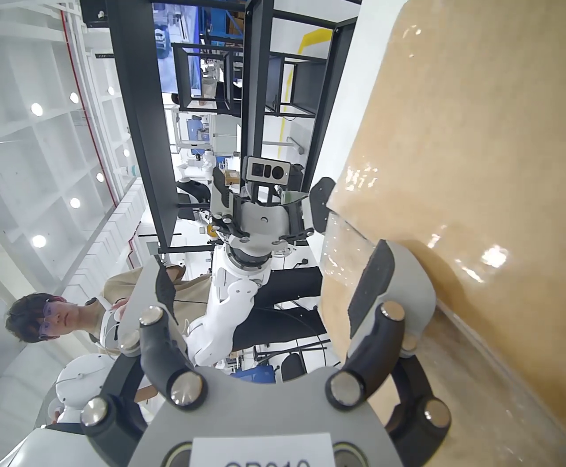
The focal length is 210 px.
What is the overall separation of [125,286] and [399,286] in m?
1.006

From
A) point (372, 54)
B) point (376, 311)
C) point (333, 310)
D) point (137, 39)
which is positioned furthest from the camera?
point (137, 39)

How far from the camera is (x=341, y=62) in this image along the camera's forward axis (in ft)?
2.455

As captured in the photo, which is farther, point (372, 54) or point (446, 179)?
point (372, 54)

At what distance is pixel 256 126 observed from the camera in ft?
1.910

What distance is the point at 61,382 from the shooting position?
0.384 meters

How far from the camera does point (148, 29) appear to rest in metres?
0.575

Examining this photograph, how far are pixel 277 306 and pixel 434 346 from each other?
2.827ft

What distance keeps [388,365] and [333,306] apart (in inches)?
5.51

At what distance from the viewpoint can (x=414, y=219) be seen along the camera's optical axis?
0.116 meters

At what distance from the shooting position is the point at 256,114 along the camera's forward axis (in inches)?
22.23

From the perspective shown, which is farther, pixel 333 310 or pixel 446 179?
pixel 333 310

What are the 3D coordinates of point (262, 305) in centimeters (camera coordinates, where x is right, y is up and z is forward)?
(-6.8, -30.0, 88.6)

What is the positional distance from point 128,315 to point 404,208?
0.473 ft

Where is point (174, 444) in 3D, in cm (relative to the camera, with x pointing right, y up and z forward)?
(-2.4, -4.8, 4.7)

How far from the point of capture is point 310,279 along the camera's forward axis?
3.087ft

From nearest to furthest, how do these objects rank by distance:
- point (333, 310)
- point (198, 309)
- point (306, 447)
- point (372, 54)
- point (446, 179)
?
point (306, 447), point (446, 179), point (333, 310), point (372, 54), point (198, 309)

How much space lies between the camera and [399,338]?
6.6cm

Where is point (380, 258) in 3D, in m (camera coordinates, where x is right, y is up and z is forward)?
(0.044, -0.011, 0.092)

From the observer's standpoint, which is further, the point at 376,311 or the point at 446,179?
the point at 446,179

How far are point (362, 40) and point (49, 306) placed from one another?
1210 mm

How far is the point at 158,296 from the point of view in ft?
0.293

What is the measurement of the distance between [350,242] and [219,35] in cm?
329.0
